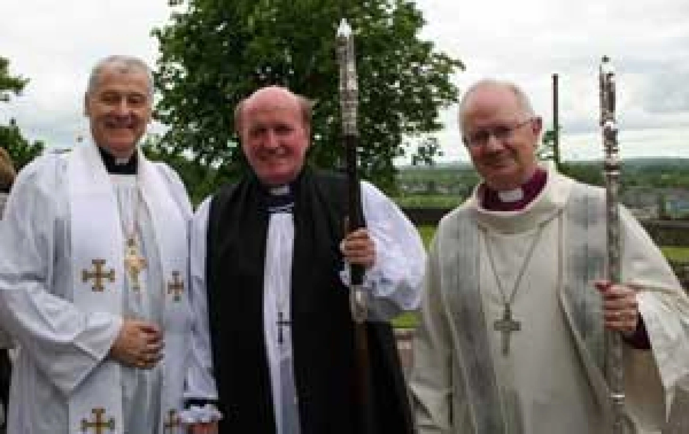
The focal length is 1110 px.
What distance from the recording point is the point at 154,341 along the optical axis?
4469 mm

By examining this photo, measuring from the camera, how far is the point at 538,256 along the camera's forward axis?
4082mm

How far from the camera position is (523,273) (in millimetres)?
4070

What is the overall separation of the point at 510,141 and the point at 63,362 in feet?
6.46

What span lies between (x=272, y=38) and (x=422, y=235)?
9.37 meters

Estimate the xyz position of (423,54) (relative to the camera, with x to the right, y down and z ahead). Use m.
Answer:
(1.31, -2.70, 18.48)

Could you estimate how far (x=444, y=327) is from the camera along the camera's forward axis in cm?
433

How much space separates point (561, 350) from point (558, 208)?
523mm

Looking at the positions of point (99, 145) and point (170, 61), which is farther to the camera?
point (170, 61)

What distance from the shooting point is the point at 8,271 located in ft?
14.5

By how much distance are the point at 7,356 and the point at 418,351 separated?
2381 mm

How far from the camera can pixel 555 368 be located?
4.03 metres

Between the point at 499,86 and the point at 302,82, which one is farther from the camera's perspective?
the point at 302,82

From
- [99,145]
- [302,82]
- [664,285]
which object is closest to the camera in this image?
[664,285]

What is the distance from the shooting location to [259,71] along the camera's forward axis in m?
18.0

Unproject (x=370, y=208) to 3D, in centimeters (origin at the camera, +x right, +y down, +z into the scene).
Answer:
(11, -3, 466)

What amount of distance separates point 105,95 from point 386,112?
43.8 ft

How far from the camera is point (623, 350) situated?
13.1 feet

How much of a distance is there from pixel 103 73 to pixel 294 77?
44.1 ft

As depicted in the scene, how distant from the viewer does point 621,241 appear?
4.04 meters

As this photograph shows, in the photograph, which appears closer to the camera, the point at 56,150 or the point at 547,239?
the point at 547,239

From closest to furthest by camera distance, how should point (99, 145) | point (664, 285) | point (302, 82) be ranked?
point (664, 285) → point (99, 145) → point (302, 82)

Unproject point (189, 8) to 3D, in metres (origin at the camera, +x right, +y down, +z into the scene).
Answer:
(-2.69, -3.61, 19.19)
